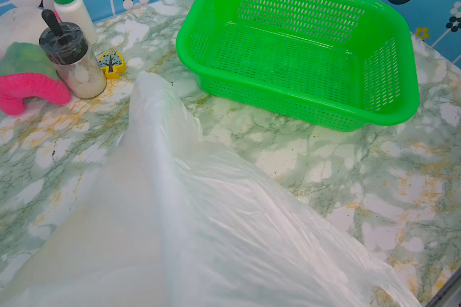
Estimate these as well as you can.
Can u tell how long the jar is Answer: Roughly 11.0 cm.
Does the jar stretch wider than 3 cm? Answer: yes
